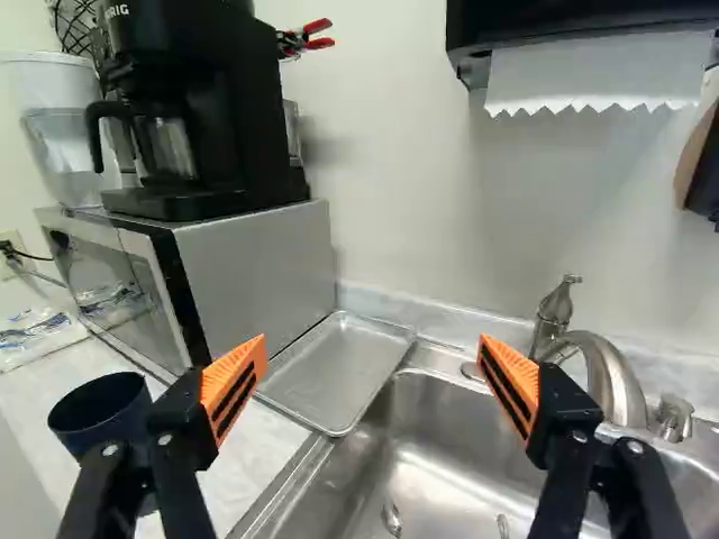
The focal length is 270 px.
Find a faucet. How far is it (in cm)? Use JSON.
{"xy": [612, 384], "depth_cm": 26.7}
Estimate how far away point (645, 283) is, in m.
0.461
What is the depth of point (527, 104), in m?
0.305
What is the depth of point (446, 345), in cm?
63.7
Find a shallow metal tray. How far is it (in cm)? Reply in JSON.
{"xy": [322, 381], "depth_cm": 53.4}
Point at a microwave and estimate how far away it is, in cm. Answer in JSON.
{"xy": [171, 292], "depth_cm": 36.2}
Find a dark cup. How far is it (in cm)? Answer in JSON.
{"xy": [110, 403], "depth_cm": 32.6}
